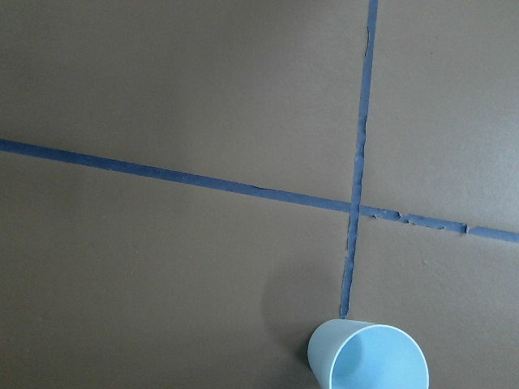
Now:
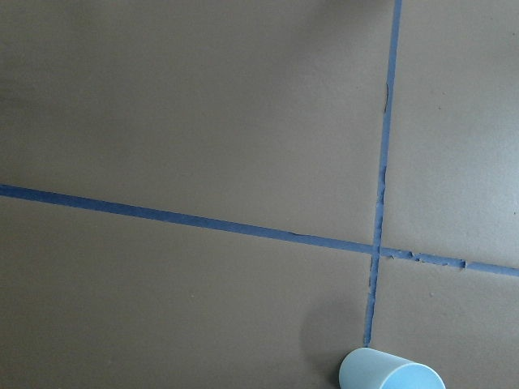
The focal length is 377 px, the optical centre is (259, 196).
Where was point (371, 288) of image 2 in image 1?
[348, 251]
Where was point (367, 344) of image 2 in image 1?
[344, 316]
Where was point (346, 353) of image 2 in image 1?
[317, 325]
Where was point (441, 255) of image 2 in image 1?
[436, 218]
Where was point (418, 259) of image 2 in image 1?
[407, 221]
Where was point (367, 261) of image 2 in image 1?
[344, 221]
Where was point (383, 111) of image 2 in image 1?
[363, 55]
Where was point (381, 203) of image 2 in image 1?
[361, 157]
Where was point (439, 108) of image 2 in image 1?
[431, 52]
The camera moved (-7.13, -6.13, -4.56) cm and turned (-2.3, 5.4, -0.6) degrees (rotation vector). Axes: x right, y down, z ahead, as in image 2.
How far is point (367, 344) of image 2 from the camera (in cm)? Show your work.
In image 1: (344, 316)
Lens distortion: small
Without the rotation = (344, 316) rotated by (2.3, -5.4, 0.6) degrees = (305, 298)
Disparity in x = 305 − 367 = -62 px
Pixels from centre = 305 − 259 = 46 px
Depth = (focal length × move right − pixels from centre × move ahead) / disparity = (377 × (-7.13) − 46 × (-4.56)) / (-62) = (-2688.01 − (-209.76)) / (-62) = -2478.25 / (-62) = 40.0 cm
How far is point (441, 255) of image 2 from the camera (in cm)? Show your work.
In image 1: (436, 218)
Lens distortion: small
Without the rotation = (436, 218) rotated by (2.3, -5.4, 0.6) degrees = (394, 204)
Disparity in y = 204 − 255 = -51 px
Pixels from centre = 204 − 196 = 8 px
Depth = (focal length × move down − pixels from centre × move ahead) / disparity = (377 × (-6.13) − 8 × (-4.56)) / (-51) = (-2311.01 − (-36.48)) / (-51) = -2274.53 / (-51) = 44.6 cm
